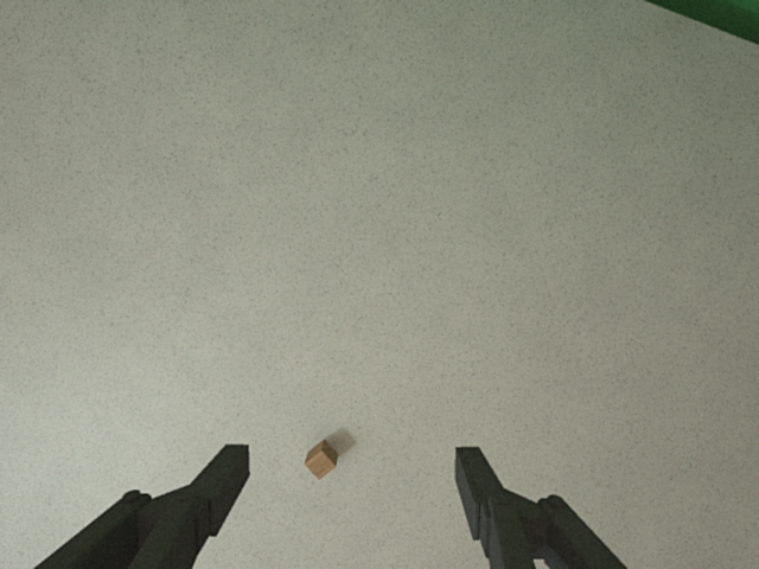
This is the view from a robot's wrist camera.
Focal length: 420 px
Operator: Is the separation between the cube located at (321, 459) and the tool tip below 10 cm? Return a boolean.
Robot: false
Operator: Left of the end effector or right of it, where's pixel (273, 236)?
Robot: Left, that's it.
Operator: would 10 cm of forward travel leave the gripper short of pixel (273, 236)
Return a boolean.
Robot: true
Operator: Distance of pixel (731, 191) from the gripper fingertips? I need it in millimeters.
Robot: About 408 mm.
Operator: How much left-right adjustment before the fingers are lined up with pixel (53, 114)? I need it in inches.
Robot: About 10.7 in left, I think.
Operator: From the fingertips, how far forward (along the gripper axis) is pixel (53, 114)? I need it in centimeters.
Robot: 23.0 cm or so.
